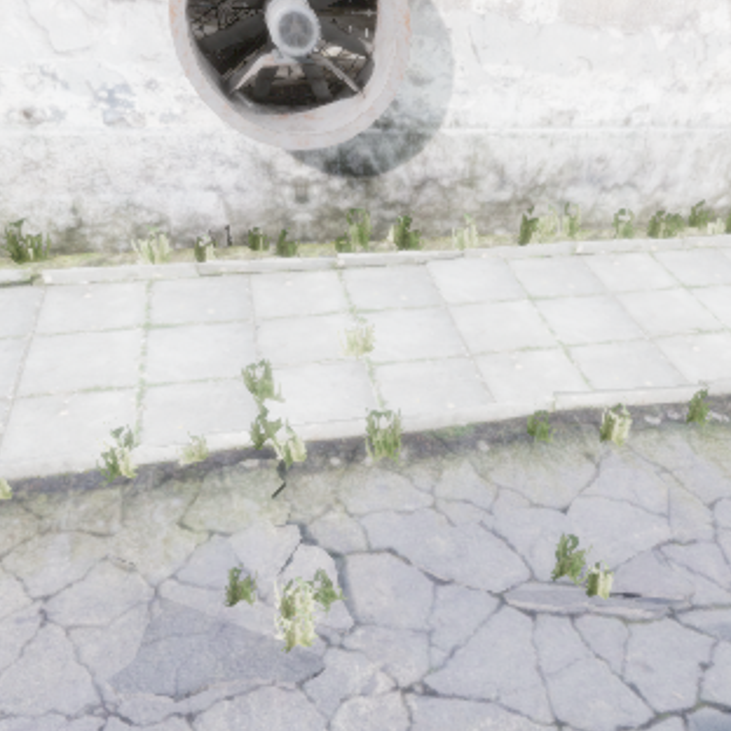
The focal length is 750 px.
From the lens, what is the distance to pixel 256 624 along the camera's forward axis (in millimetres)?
4835

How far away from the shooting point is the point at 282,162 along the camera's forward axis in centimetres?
888

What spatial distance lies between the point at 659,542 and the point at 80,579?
13.1ft

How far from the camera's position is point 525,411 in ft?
21.4

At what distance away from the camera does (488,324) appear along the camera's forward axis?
7889 millimetres

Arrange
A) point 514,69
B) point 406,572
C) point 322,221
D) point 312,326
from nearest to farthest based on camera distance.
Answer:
point 406,572 → point 312,326 → point 514,69 → point 322,221

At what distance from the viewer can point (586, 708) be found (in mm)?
4194

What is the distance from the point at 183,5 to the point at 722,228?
7.04 meters

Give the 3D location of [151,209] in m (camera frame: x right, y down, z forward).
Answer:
(-2.27, -1.68, 8.97)

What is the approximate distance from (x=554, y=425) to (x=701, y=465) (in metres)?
1.31

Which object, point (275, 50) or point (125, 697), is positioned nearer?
point (125, 697)

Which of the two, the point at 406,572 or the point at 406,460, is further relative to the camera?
the point at 406,460

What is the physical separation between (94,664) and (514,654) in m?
2.51

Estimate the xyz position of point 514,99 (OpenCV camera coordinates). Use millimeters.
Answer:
(1795, -3084, 8838)

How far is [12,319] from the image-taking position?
26.1 ft

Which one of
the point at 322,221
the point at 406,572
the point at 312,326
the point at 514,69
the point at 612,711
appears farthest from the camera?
the point at 322,221

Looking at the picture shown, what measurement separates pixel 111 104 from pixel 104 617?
546 centimetres

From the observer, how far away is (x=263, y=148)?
877 cm

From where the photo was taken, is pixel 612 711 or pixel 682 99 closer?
pixel 612 711

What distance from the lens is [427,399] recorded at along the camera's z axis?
268 inches

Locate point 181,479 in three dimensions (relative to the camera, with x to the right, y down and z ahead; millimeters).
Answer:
(-1347, 893, 5994)

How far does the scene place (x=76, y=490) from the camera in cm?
592

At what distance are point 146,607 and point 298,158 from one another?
5.53 meters
